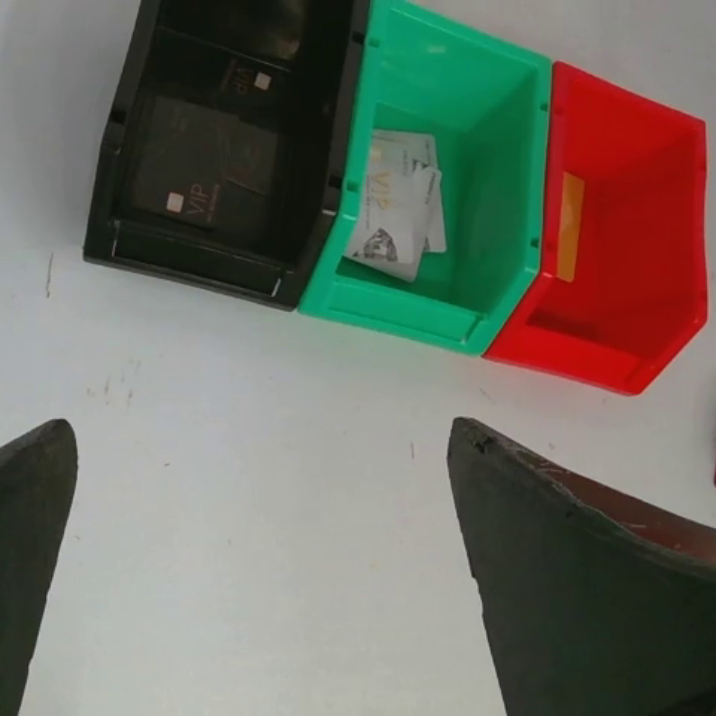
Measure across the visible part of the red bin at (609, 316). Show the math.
True size ≈ 18.1 cm
Edges: (585, 381), (651, 102)
Size in pixels = sqrt((651 - 585)^2 + (381 - 102)^2) = 287 px
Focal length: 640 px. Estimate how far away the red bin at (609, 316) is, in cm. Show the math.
Distance from the camera = focal length * true size / size in pixels = 640 * 18.1 / 287 = 40.4 cm
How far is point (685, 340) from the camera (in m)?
0.39
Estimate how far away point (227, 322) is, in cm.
38.3
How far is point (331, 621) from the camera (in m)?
0.37
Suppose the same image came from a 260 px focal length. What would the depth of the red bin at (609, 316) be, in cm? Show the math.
Distance from the camera = focal length * true size / size in pixels = 260 * 18.1 / 287 = 16.4 cm
